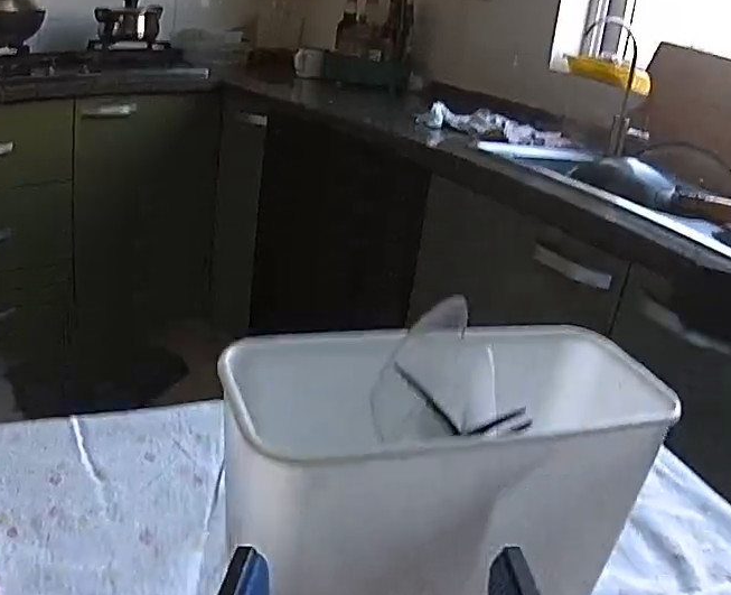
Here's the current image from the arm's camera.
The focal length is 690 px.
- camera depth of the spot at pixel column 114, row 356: 1.89 m.
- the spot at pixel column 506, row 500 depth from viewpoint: 0.19 m.
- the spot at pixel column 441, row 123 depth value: 1.28 m.
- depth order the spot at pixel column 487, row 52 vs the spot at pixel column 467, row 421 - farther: The spot at pixel column 487, row 52.
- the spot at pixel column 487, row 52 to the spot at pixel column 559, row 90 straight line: 0.27 m.
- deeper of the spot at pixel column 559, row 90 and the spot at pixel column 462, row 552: The spot at pixel column 559, row 90.
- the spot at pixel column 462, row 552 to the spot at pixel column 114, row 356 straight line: 1.86 m.
